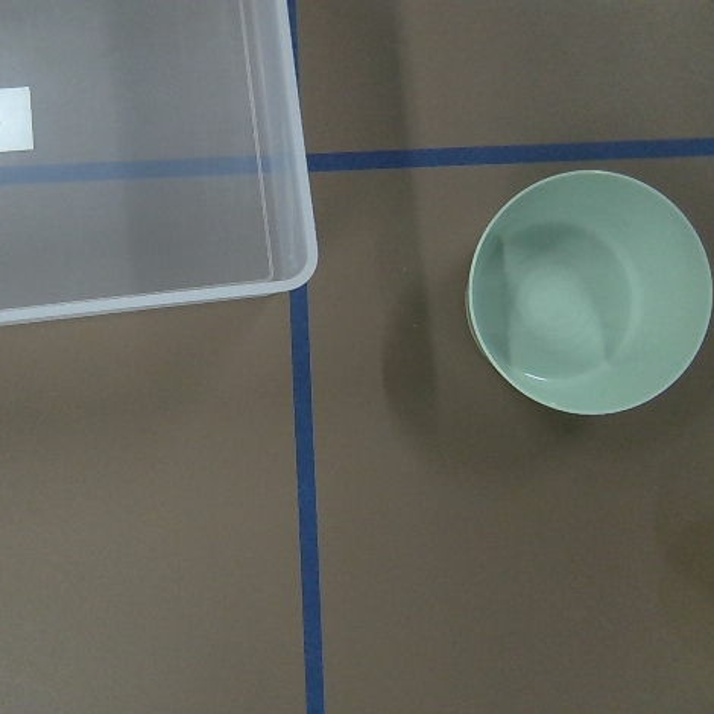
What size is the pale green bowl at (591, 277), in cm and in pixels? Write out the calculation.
Physical size ≈ 12.2 cm
Edges: (504, 206), (676, 378)
Size in pixels = √((676 − 504)² + (378 − 206)²) = 243 px
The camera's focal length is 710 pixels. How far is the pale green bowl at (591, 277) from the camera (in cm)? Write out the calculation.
Depth = focal length × physical size / size in pixels = 710 × 12.2 / 243 = 35.6 cm
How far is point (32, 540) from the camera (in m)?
0.388
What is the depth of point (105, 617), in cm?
38.9
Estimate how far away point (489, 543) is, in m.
0.388
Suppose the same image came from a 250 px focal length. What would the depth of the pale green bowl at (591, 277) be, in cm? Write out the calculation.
Depth = focal length × physical size / size in pixels = 250 × 12.2 / 243 = 12.6 cm
